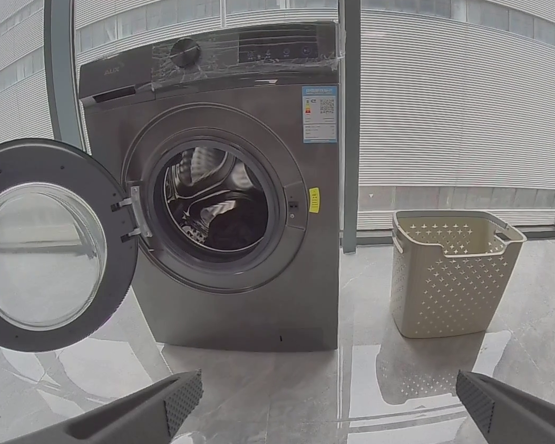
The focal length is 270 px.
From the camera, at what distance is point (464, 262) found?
0.621 m

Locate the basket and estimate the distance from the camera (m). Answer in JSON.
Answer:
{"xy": [453, 269], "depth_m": 0.636}

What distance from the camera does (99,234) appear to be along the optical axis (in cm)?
57.5

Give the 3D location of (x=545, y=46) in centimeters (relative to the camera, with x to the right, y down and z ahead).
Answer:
(136.0, -97.5, 87.5)

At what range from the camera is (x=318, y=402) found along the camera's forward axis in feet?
2.011

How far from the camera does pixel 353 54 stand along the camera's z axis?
3.248 ft

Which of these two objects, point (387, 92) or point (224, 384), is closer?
point (224, 384)

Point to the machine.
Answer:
(238,191)

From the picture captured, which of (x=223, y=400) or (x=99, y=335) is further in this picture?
(x=99, y=335)

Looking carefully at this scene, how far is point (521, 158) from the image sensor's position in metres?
1.152

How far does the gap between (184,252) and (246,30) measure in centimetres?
52.3

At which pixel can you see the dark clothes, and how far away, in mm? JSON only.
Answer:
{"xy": [221, 225], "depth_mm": 703}

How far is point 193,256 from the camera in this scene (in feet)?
2.298

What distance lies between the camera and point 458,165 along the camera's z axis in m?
1.224

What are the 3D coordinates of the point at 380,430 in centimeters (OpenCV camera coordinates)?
(22.6, 49.1, 51.1)

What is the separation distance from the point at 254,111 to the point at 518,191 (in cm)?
161.0

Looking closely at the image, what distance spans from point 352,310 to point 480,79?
4.118 feet

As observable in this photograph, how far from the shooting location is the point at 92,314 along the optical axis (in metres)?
0.575

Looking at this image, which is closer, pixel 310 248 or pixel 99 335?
pixel 310 248

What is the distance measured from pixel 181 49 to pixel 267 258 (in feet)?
1.602
